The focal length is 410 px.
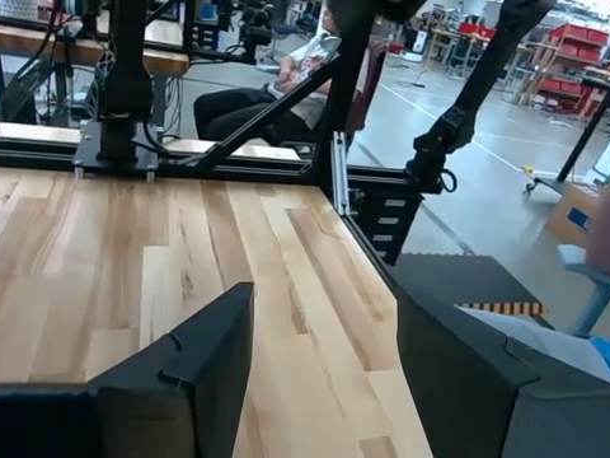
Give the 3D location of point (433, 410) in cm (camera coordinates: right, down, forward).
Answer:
(2.6, 3.7, 8.4)

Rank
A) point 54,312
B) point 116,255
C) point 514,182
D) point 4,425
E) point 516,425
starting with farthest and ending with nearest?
1. point 514,182
2. point 116,255
3. point 54,312
4. point 516,425
5. point 4,425

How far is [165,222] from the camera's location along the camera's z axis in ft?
1.97

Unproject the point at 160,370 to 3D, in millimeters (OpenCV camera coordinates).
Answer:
(-22, 21, 61)

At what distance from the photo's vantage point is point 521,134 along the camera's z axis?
5.42 m

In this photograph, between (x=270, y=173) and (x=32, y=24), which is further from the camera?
(x=32, y=24)

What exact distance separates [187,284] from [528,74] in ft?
21.42

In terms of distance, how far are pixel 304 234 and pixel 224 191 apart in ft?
0.56

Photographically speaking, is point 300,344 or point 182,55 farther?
point 182,55

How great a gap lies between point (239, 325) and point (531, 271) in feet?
9.85

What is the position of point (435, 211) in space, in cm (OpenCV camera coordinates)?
(98.6, -13.0, 315.5)

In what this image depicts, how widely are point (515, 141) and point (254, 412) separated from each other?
18.466 ft

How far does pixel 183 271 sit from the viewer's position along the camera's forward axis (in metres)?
0.51

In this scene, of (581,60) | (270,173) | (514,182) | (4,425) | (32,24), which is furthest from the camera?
(581,60)

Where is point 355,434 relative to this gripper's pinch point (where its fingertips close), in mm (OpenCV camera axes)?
(39, 171, 271)

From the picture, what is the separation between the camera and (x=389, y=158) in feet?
10.54

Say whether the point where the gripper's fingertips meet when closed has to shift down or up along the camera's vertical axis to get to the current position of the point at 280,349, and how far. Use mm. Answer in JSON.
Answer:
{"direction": "down", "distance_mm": 109}

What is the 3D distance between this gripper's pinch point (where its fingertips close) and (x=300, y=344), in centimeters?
35.8

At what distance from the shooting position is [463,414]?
0.07 metres

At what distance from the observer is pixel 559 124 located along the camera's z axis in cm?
589.1

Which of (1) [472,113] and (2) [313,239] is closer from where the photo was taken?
(2) [313,239]

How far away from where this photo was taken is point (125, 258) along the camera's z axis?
20.00 inches

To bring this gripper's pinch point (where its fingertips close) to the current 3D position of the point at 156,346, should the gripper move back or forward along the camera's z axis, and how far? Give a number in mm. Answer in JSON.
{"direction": "back", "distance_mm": 41}

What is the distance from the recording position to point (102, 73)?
0.63m

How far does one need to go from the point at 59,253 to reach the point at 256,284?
0.24 metres

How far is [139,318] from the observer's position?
1.410 ft

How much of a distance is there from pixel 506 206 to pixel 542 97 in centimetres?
313.6
